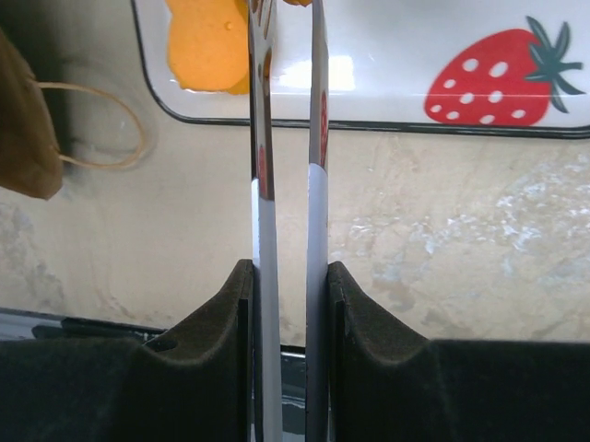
Query: Estimate the true distance between the spot at pixel column 303, row 28 and the spot at pixel column 213, row 163. Measure in cm. Round it. Say it as you would aloud.
Result: Fourteen centimetres
Query: Say the depth of the spot at pixel column 389, row 121. Measure in cm. Round it. Say it as you would aloud.
Result: Twenty-eight centimetres
Query: Does the gap between the lens and the spot at pixel column 205, row 316 exceed 12 centimetres? Reply YES or NO.
Result: NO
Query: camera to the spot at pixel column 303, row 28 distance pls
Measure in cm. Round it. Say it as you would aloud.
Result: Twenty-eight centimetres
Query: what depth is the spot at pixel column 213, row 163 at
Measure in cm. Round it. Say it as you would aloud.
Result: Thirty-six centimetres
